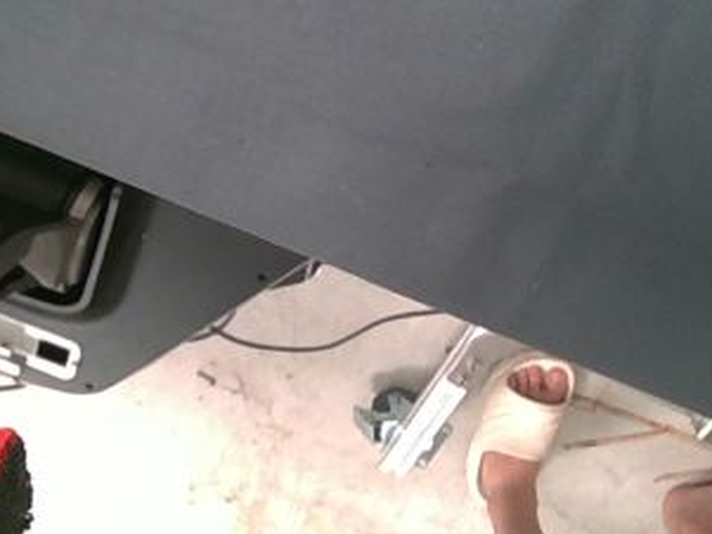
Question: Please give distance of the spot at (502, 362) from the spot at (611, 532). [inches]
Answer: 17.7 in

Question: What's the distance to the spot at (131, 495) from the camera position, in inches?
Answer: 65.7 in

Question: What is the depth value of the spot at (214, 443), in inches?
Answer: 63.3 in

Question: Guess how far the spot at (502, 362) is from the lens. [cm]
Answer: 135.3 cm

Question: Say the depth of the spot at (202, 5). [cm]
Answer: 25.9 cm

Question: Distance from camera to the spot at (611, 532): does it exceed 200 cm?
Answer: no

